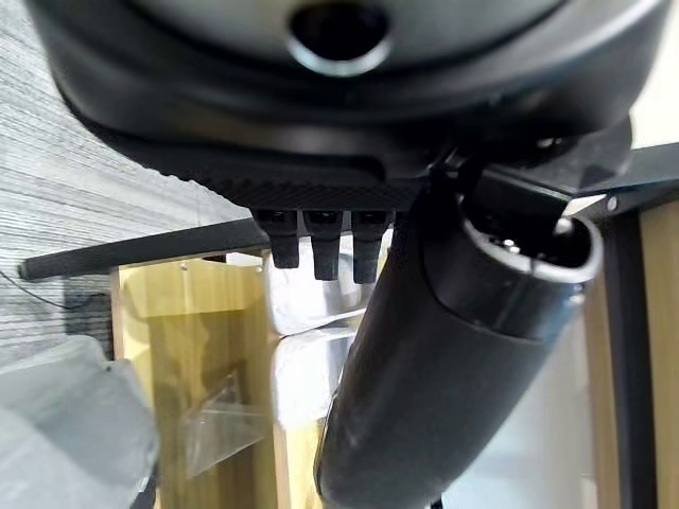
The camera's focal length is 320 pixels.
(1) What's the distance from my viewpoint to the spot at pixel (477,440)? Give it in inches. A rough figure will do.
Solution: Seen from the camera, the spot at pixel (477,440) lies at a depth of 3 in.
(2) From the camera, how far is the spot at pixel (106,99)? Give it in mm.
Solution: The range from the camera to the spot at pixel (106,99) is 43 mm.
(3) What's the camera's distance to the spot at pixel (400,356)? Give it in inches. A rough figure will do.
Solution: The spot at pixel (400,356) has a depth from the camera of 3 in.
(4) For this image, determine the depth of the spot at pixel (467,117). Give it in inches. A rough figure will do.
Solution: The estimated depth of the spot at pixel (467,117) from the camera is 2 in.
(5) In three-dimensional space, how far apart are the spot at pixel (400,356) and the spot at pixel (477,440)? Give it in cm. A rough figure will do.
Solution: The distance separating the spot at pixel (400,356) and the spot at pixel (477,440) is roughly 3 cm.
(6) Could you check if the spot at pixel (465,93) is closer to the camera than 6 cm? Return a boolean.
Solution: True
